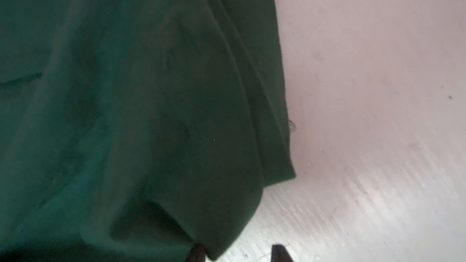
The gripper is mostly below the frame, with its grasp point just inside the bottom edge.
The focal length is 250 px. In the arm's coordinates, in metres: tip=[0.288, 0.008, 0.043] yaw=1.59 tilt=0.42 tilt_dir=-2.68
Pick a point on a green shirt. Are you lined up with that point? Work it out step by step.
Green shirt: pixel (86, 88)
Spot straight below the gripper: (239, 235)
Gap right in the picture ~ -0.067 m
Gap up in the picture ~ 0.061 m
Picture right, in the arm's axes = (cos(yaw), sin(yaw)) = (cos(1.59), sin(1.59)) = (-0.019, 1.000)
Picture up, in the arm's axes = (-sin(yaw), cos(yaw)) = (-1.000, -0.019)
Move = gap right * picture right + gap up * picture up = -0.067 * (-0.019, 1.000) + 0.061 * (-1.000, -0.019) = (-0.060, -0.068) m
Target = tip + move = (0.288, 0.008) + (-0.060, -0.068) = (0.228, -0.060) m
Length of the move = sqrt((-0.060)**2 + (-0.068)**2) = 0.091 m
Lined up (within 0.02 m)? 0.091 >= 0.02, so no
